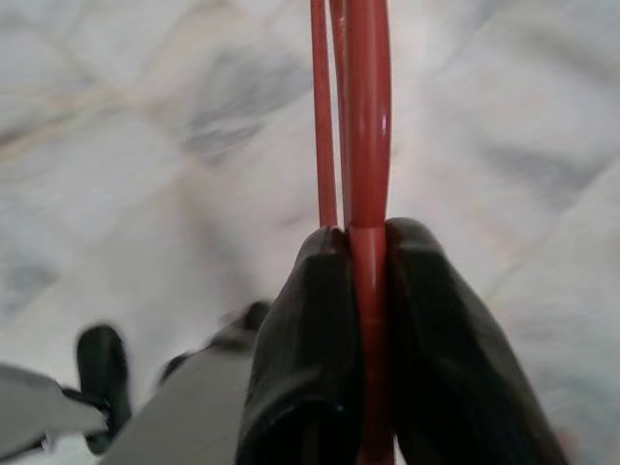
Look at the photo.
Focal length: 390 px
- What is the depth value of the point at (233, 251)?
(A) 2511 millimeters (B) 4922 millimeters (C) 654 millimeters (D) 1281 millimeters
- (C)
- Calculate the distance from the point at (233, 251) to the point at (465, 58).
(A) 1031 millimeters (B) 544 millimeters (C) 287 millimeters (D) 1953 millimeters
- (B)
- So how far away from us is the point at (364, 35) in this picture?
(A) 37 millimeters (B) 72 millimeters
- (B)
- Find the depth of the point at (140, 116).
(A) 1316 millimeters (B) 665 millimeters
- (B)
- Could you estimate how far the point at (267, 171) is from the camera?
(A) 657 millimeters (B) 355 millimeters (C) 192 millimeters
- (A)
